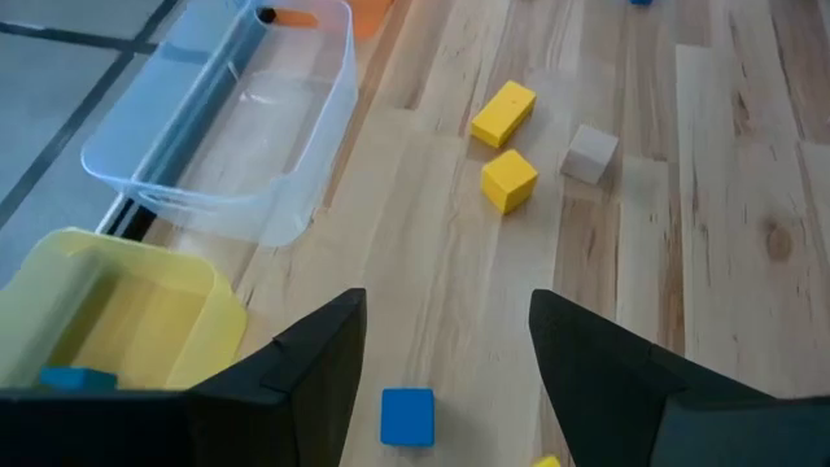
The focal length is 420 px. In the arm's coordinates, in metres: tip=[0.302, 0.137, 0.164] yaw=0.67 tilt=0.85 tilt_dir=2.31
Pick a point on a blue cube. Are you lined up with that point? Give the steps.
Blue cube: at (409, 415)
Spot straight below the gripper: (457, 403)
Offset right in the image ≈ -0.028 m
Offset up in the image ≈ -0.010 m
Image right, in the arm's axes = (cos(yaw), sin(yaw)) = (cos(0.67), sin(0.67)) = (0.784, 0.621)
Image up, in the arm's axes = (-sin(yaw), cos(yaw)) = (-0.621, 0.784)
Move = offset right * image right + offset up * image up = -0.028 * (0.784, 0.621) + (-0.010) * (-0.621, 0.784) = (-0.016, -0.025) m
Target = tip + move = (0.302, 0.137) + (-0.016, -0.025) = (0.286, 0.112) m
Length of the move = sqrt((-0.016)^2 + (-0.025)^2) = 0.030 m
Lined up (within 0.02 m)? 0.030 >= 0.02, so no
